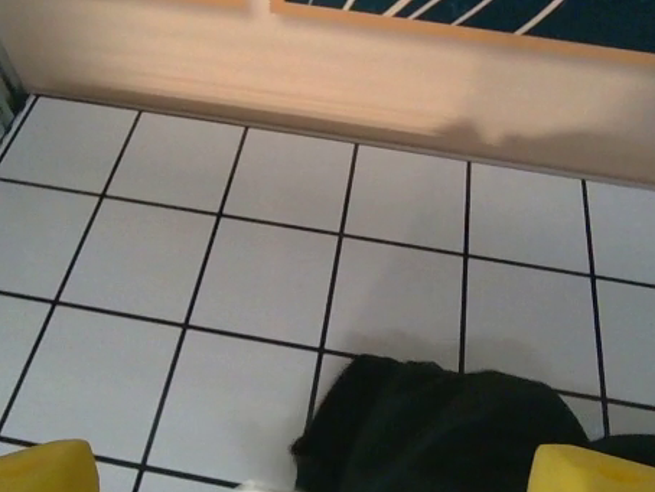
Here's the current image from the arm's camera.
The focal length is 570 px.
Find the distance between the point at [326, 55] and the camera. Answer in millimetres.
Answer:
about 463 millimetres
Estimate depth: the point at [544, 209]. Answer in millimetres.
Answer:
about 482 millimetres
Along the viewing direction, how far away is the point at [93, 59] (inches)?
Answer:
about 19.6 inches
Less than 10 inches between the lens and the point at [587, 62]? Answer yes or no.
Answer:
no
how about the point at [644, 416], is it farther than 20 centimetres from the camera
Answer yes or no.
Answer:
yes
